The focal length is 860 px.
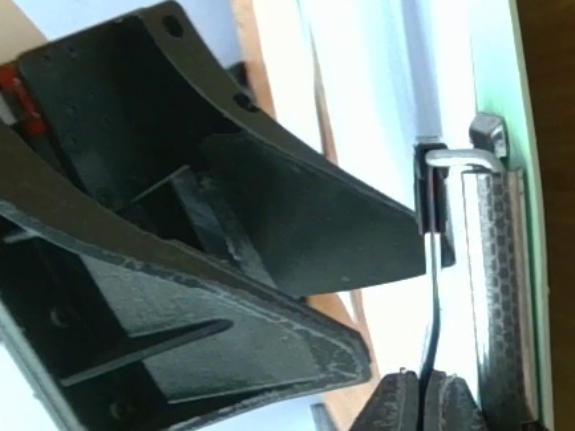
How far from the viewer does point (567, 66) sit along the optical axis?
16.4 centimetres

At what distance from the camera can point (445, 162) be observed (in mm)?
126

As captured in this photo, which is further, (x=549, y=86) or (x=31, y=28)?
(x=31, y=28)

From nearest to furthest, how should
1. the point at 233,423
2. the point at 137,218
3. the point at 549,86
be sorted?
the point at 549,86 < the point at 137,218 < the point at 233,423

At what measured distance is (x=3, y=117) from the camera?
0.789 ft

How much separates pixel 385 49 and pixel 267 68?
1.311 ft

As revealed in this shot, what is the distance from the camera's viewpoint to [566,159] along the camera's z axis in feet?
0.567

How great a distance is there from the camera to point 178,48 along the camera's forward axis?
0.277m

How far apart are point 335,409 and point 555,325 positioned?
1.983 feet

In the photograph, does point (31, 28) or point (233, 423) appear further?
point (233, 423)

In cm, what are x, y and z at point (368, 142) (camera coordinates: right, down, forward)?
(3.4, -2.9, 34.5)

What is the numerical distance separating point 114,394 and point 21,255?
4.3cm

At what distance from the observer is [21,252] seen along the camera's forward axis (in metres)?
0.225

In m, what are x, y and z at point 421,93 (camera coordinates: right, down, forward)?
(0.040, -0.036, 0.253)

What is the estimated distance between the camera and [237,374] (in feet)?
0.736

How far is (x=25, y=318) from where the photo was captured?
22.3 centimetres

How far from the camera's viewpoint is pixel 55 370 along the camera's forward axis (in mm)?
225

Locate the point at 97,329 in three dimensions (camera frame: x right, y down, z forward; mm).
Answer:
(-49, 30, 233)

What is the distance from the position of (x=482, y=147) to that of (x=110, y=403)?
144 millimetres

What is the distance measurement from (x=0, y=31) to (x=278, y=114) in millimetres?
427

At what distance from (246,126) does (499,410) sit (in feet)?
0.540

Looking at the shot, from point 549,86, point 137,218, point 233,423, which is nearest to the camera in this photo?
point 549,86
